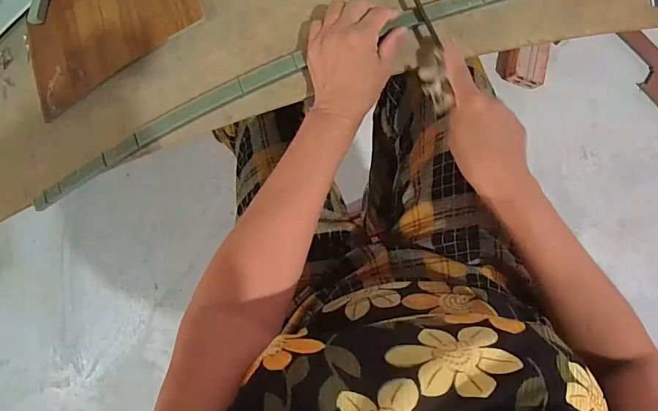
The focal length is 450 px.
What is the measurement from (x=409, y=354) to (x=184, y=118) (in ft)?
1.065

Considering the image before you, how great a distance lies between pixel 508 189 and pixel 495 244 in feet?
0.287

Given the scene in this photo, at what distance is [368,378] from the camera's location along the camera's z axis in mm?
249

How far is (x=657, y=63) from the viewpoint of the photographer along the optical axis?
0.922m

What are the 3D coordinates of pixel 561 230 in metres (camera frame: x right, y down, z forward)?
(0.203, 0.022, 0.360)

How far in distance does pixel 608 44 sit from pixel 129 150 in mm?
1097

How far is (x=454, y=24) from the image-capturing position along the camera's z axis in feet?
1.458

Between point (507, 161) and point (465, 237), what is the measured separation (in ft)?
0.334

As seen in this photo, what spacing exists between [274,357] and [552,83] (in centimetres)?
97.7

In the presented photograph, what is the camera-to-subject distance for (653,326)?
0.952 meters

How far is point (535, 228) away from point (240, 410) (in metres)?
0.279

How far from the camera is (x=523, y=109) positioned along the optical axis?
0.982 metres

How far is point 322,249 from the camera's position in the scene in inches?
18.78

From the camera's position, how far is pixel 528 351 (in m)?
0.265

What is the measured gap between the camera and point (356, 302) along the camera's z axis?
15.40 inches

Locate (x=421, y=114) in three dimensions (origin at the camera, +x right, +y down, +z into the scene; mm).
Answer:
(103, -104, 498)

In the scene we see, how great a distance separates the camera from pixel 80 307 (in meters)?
0.984

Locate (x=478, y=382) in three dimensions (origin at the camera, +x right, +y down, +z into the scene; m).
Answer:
(0.086, 0.108, 0.247)
